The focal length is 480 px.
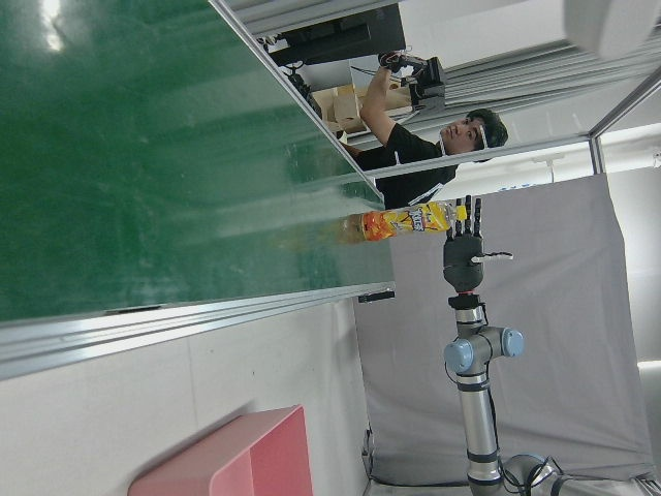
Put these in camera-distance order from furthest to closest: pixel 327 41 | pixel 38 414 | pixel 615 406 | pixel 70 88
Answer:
1. pixel 615 406
2. pixel 327 41
3. pixel 38 414
4. pixel 70 88

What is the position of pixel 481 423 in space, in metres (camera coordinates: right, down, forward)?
(0.372, 0.436, 1.185)

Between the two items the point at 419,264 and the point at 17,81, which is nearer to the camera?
the point at 17,81

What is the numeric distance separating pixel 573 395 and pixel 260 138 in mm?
1514

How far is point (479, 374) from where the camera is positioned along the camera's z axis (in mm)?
1191

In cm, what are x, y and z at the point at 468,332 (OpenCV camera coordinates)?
(36.9, 22.9, 129.0)

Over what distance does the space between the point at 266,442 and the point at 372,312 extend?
99.1 cm

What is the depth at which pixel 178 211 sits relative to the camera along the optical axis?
293 mm

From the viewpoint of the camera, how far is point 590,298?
1.567m

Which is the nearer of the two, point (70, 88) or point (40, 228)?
point (40, 228)

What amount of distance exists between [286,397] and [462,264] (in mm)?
621

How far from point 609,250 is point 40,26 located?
5.625ft

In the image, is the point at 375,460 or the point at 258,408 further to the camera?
the point at 375,460

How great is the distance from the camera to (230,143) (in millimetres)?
392

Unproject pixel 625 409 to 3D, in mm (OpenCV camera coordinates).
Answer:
(945, 522, 1531)

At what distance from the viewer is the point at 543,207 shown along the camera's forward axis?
63.59 inches

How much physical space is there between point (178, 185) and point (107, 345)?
11.5 cm

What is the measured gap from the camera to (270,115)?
0.503 metres

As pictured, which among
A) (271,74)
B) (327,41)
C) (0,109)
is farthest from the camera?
(327,41)

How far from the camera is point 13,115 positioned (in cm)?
18.4

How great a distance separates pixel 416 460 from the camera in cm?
164.0

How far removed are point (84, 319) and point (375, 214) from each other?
91.3 cm

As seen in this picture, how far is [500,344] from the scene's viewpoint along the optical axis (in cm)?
123.5
